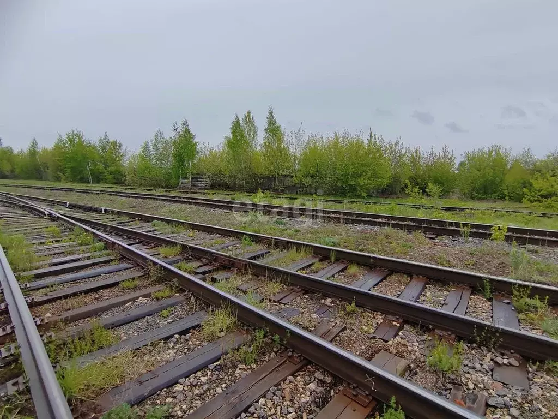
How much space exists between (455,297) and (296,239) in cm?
337

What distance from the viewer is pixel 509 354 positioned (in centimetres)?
247

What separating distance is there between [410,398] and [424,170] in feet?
68.1

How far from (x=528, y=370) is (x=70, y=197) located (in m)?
21.6

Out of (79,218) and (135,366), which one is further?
(79,218)

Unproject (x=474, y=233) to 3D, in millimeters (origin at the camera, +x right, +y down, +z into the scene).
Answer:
(4644, 575, 6621)

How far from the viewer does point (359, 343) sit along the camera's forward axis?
2.67 meters

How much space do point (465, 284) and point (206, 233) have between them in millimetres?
5675

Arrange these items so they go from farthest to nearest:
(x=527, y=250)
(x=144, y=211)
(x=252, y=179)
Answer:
(x=252, y=179) > (x=144, y=211) > (x=527, y=250)

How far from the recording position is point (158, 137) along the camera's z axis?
121 ft

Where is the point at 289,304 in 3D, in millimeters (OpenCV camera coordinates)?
(132, 1186, 3482)

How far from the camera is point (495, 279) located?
11.9 feet

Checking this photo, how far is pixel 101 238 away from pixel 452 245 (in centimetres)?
778

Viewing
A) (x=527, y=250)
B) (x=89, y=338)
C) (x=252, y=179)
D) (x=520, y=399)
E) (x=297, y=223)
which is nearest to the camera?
(x=520, y=399)

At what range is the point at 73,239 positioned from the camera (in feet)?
21.8

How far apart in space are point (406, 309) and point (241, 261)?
8.39 feet

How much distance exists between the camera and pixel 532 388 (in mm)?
2119

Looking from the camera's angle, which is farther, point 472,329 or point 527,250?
point 527,250

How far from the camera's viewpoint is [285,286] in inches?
156

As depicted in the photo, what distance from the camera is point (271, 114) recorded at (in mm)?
26453

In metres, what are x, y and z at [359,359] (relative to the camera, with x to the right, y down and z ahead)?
(0.61, 1.14, 2.12)

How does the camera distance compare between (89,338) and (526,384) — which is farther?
(89,338)

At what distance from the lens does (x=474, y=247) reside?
5.72 meters
